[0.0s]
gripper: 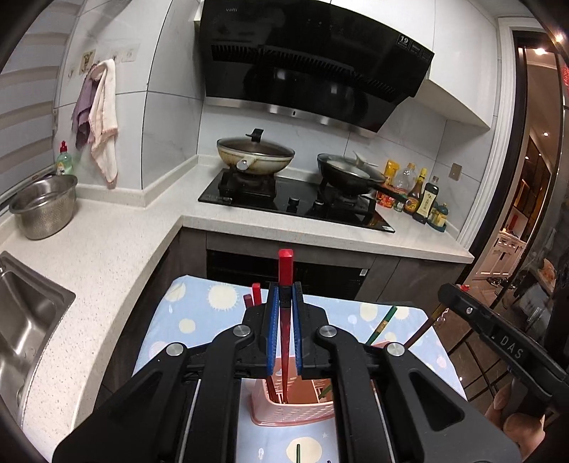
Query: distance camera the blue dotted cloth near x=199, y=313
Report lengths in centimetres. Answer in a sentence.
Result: It's roughly 39.0 centimetres from the lens.
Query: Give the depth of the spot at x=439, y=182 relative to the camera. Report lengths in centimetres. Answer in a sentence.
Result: It's 111.5 centimetres away.
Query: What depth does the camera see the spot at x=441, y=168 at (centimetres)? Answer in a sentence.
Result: It's about 109.4 centimetres away.
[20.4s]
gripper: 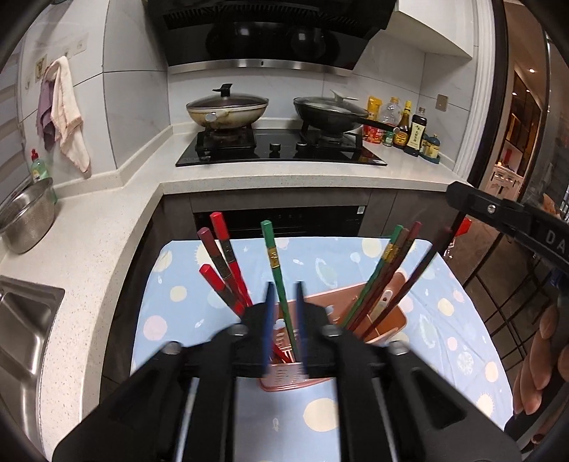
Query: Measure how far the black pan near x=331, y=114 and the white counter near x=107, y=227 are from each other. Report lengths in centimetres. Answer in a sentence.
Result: I get 77.7 centimetres.
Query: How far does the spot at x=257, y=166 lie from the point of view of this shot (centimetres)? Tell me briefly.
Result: Somewhere near 63.7 centimetres.
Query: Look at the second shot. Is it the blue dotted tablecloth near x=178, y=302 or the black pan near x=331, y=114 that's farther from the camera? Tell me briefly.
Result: The black pan, by depth.
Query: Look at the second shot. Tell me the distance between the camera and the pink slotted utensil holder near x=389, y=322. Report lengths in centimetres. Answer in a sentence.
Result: Its depth is about 25.0 centimetres.
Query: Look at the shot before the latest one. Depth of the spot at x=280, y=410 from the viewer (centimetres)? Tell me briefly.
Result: Approximately 17.9 centimetres.
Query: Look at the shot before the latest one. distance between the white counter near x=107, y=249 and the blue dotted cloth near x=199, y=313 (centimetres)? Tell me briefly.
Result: ~27.2 centimetres
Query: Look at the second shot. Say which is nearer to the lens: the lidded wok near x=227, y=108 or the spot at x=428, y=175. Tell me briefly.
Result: Closer: the lidded wok near x=227, y=108
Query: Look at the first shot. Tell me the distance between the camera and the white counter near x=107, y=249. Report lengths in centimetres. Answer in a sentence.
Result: The camera is 38.4 centimetres from the white counter near x=107, y=249.
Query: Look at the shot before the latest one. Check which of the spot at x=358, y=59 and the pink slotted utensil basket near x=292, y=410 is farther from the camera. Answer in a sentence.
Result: The more distant is the spot at x=358, y=59.
